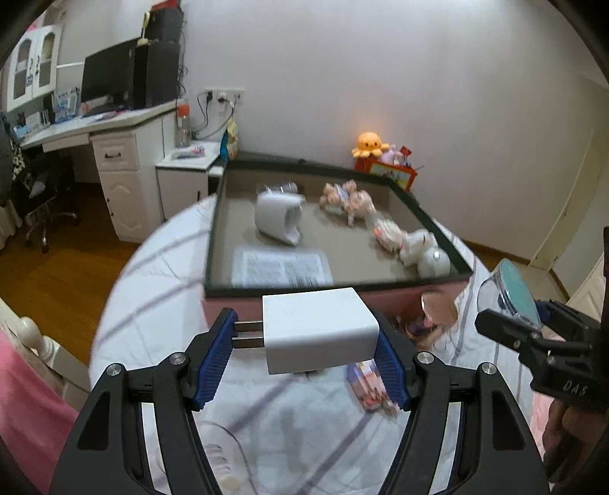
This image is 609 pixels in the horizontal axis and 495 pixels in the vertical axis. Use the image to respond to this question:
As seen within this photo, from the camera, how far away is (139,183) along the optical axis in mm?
880

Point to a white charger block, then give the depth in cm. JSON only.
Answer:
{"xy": [317, 328], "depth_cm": 9.0}

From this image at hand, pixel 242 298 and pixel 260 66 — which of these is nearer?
pixel 242 298

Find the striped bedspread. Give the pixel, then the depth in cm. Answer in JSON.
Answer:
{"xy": [305, 419], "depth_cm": 13.7}

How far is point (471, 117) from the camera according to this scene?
3.431 feet

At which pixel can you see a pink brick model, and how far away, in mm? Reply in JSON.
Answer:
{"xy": [370, 385], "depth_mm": 148}

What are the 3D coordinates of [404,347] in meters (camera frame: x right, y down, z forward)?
(0.041, 0.037, 0.079)

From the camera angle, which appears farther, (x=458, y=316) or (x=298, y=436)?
(x=458, y=316)

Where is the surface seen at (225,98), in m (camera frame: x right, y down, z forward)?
(-0.416, -0.859, 1.075)

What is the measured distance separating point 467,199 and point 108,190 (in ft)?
7.779

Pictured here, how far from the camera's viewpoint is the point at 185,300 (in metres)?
0.192

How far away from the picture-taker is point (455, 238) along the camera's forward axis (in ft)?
1.228

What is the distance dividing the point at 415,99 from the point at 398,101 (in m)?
0.114

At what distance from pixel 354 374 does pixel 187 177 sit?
3.740 feet

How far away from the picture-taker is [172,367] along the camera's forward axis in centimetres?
6.5

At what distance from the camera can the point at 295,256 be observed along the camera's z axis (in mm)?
214

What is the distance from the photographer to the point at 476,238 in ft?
5.558

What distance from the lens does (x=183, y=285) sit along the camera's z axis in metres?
0.203

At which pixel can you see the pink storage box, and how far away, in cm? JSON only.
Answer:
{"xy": [335, 243], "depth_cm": 28.9}

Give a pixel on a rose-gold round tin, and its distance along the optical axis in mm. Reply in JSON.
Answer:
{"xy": [437, 304], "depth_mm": 185}

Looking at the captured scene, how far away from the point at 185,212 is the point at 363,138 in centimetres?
112.2

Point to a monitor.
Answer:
(110,76)

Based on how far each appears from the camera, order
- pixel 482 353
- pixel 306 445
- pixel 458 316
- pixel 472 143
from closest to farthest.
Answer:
1. pixel 306 445
2. pixel 482 353
3. pixel 458 316
4. pixel 472 143
